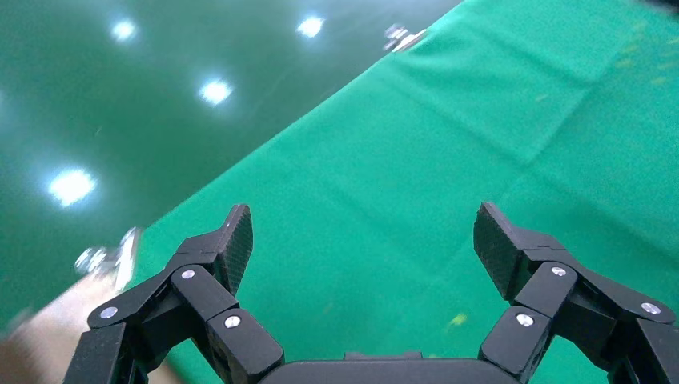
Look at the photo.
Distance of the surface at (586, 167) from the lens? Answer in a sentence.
The image puts the surface at (586, 167) at a depth of 0.555 m.
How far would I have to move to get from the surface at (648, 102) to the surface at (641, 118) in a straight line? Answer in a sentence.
The segment joining the surface at (648, 102) and the surface at (641, 118) has a length of 0.049 m.
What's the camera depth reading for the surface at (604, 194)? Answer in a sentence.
The camera's distance to the surface at (604, 194) comes out to 0.532 m.
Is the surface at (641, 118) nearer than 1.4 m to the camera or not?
Yes.
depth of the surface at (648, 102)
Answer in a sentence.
The surface at (648, 102) sits 0.637 m from the camera.
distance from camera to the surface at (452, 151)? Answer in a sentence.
The camera is separated from the surface at (452, 151) by 0.546 m.
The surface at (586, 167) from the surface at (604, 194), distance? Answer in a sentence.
The straight-line distance between the surface at (586, 167) and the surface at (604, 194) is 0.049 m.
